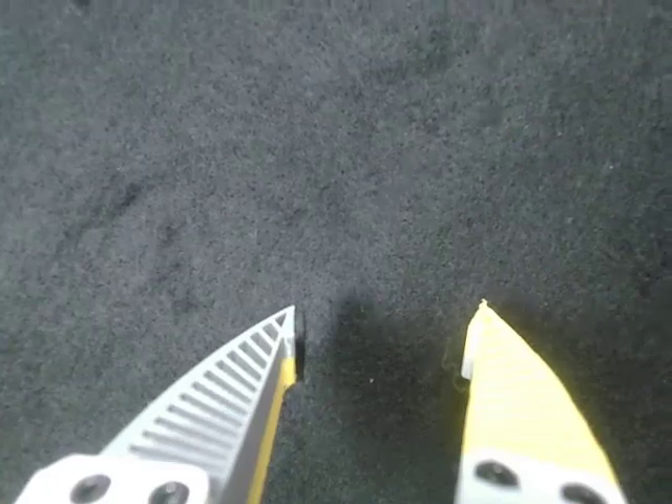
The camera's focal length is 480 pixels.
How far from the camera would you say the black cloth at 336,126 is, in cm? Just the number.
14.0

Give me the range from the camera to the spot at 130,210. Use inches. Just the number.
5.9

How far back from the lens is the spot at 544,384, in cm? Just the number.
9.7

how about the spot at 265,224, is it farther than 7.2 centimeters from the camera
Yes

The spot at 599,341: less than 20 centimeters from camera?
Yes

